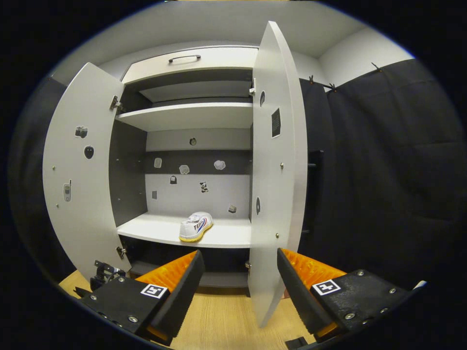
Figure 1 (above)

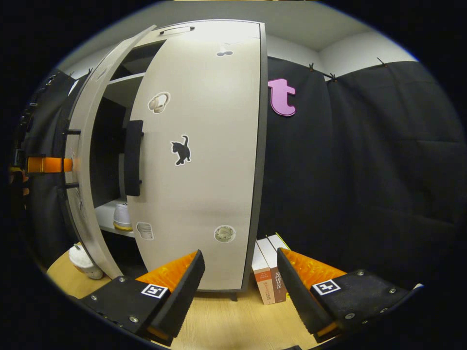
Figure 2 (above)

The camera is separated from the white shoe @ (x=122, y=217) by 0.286 metres.
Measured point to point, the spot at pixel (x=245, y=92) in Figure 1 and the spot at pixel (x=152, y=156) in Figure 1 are 0.571 metres apart.
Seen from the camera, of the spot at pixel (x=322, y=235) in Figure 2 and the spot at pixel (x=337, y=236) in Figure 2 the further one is the spot at pixel (x=322, y=235) in Figure 2.
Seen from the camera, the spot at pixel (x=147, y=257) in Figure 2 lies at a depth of 0.284 metres.
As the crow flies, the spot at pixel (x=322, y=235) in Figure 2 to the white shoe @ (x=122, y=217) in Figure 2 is 1.094 metres.
